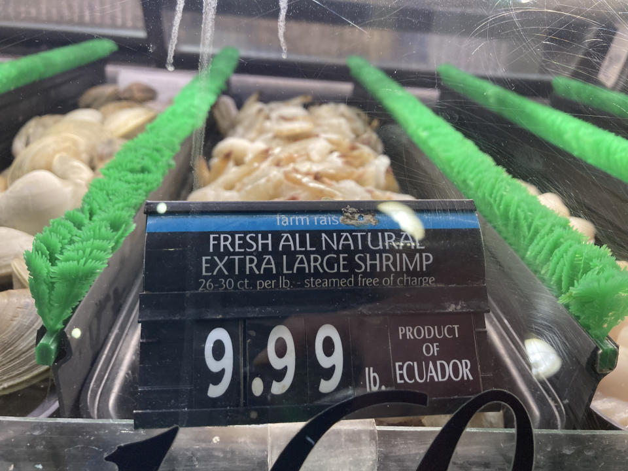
* **the pile of shrimp seen at (296, 154) to the black plastic tray seen at (504, 303) dist:** 188 mm
* **the black price sign holder depth estimate:** 263 mm
* **length (the black price sign holder):** 155 mm
* **the white clam shell seen at (129, 122) distance from the black price sign holder seen at (307, 307):** 323 mm
